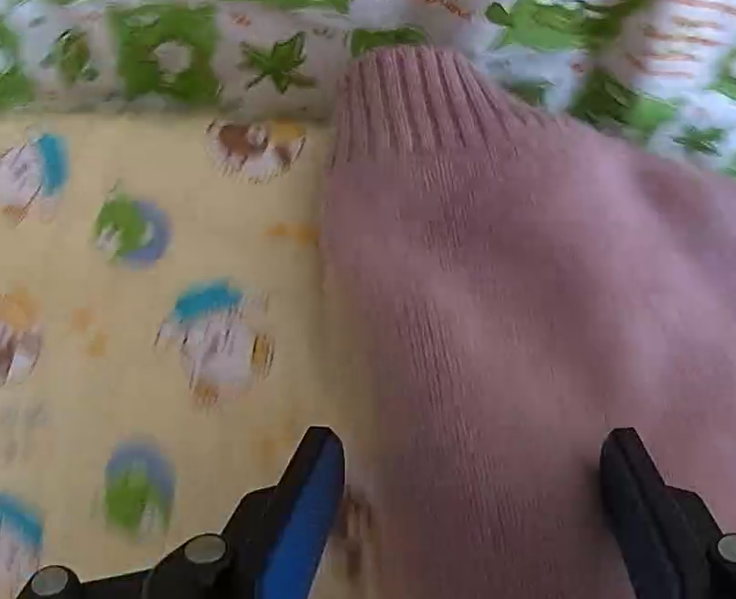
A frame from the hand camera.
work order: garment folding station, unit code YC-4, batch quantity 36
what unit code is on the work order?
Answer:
YC-4
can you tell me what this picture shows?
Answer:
a pink knit garment lies on yellow fabric with cartoon prints, with green-and-white patterned fabric behind it and the two dark jaws of a gripper in the foreground.
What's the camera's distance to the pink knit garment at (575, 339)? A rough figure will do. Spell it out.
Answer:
Thirteen centimetres.
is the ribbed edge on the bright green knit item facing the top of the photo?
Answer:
the knit item with the ribbed edge is actually dusty pink, not bright green.
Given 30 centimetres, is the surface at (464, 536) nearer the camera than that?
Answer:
Yes.
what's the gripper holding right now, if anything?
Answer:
nothing clearly gripped; its jaws are open
